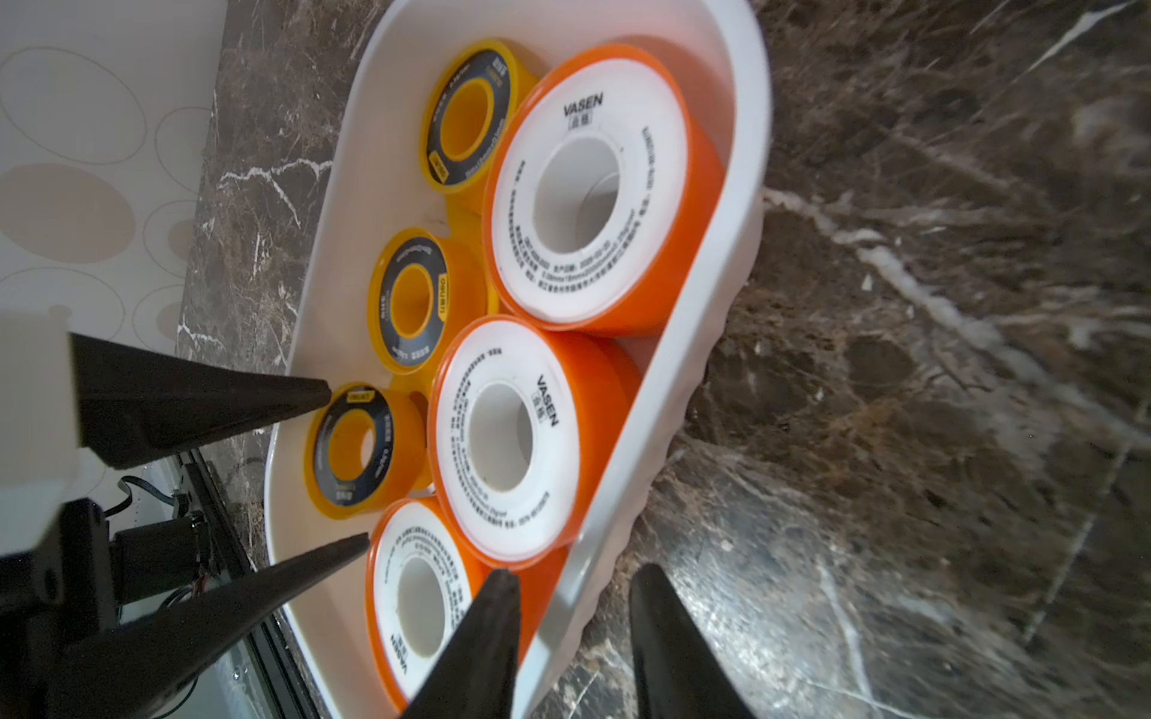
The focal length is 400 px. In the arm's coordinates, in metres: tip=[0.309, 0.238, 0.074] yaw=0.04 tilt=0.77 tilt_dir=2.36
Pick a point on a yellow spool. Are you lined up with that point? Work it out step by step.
Yellow spool: pixel (485, 83)
Spot straight below the gripper: (576, 586)
Gap right in the image ≈ -0.052 m
Gap up in the image ≈ 0.148 m
Image right, in the arm's axes = (cos(yaw), sin(yaw)) = (cos(0.04), sin(0.04)) = (0.999, 0.040)
Image up, in the arm's axes = (-sin(yaw), cos(yaw)) = (-0.040, 0.999)
Move = gap right × image right + gap up × image up = -0.052 × (0.999, 0.040) + 0.148 × (-0.040, 0.999) = (-0.058, 0.146) m
Goal = tip + move = (0.309, 0.238) + (-0.058, 0.146) = (0.251, 0.384) m
Length of the move = √((-0.058)² + 0.146²) = 0.157 m
Lined up (within 0.02 m)? 0.157 ≥ 0.02, so no
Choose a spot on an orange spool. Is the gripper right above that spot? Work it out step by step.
Orange spool: pixel (425, 577)
Spot straight below the gripper: (576, 586)
Gap right in the image ≈ -0.080 m
Gap up in the image ≈ -0.023 m (measured in the arm's xy plane; from this camera angle, the point appears above the landing spot)
Image right, in the arm's axes = (cos(yaw), sin(yaw)) = (cos(0.04), sin(0.04)) = (0.999, 0.040)
Image up, in the arm's axes = (-sin(yaw), cos(yaw)) = (-0.040, 0.999)
Move = gap right × image right + gap up × image up = -0.080 × (0.999, 0.040) + (-0.023) × (-0.040, 0.999) = (-0.079, -0.026) m
Goal = tip + move = (0.309, 0.238) + (-0.079, -0.026) = (0.230, 0.212) m
Length of the move = √((-0.079)² + (-0.026)²) = 0.083 m
Lined up (within 0.02 m)? 0.083 ≥ 0.02, so no
